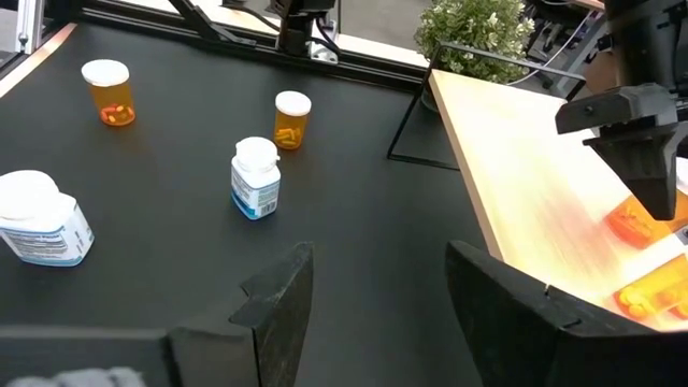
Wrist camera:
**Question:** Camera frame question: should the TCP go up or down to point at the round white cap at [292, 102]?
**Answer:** Up

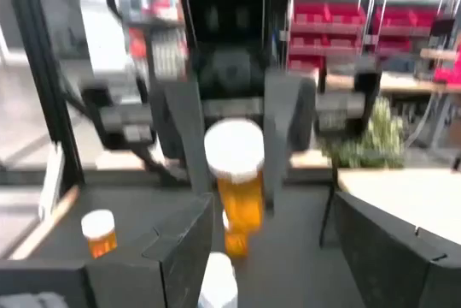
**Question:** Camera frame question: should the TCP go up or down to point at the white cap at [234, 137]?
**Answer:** Up

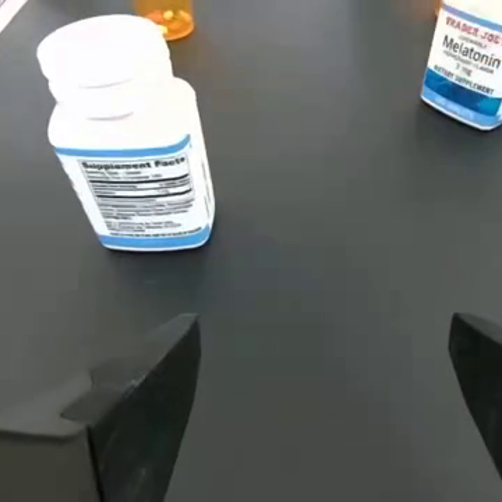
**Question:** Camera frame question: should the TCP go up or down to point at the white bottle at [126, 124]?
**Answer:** Up

